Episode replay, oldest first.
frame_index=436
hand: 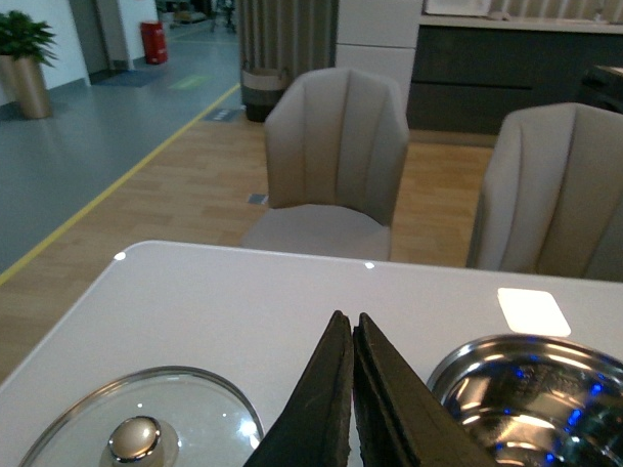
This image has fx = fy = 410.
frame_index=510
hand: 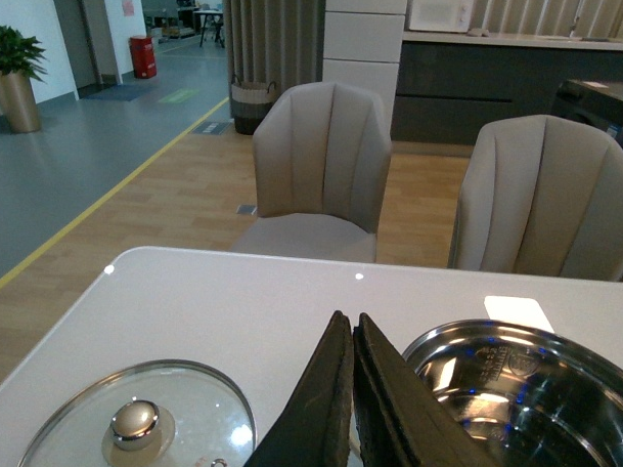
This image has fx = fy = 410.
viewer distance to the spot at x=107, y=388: 50 cm.
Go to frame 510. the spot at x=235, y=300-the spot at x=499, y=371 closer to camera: The spot at x=499, y=371.
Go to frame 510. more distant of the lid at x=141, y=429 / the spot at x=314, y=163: The spot at x=314, y=163.
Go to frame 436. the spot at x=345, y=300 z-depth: 64 cm.
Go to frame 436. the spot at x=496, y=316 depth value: 61 cm.
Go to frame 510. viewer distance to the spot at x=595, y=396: 37 cm.
